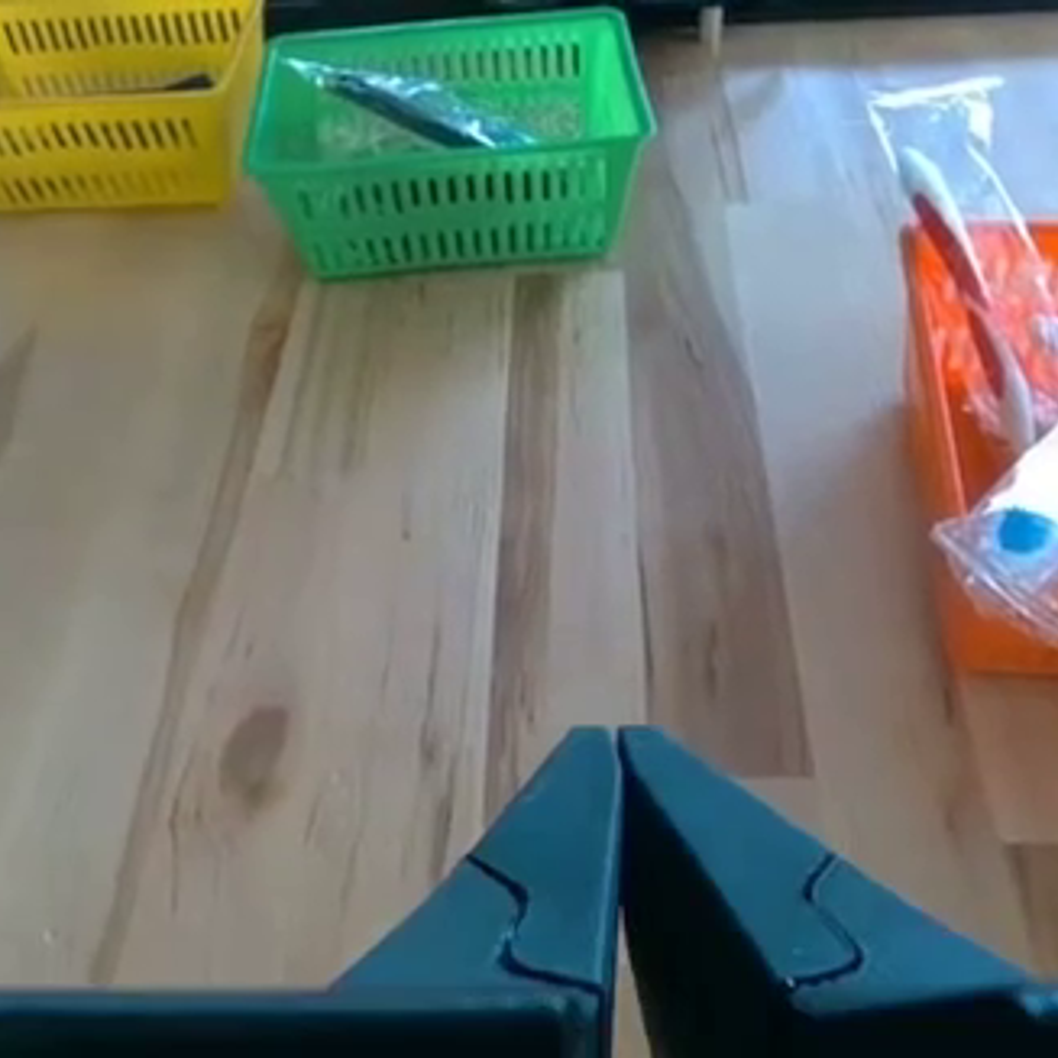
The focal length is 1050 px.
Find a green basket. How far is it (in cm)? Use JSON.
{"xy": [396, 205], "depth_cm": 40.5}
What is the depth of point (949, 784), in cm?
27.5
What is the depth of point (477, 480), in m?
0.356
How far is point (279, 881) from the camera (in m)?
0.268
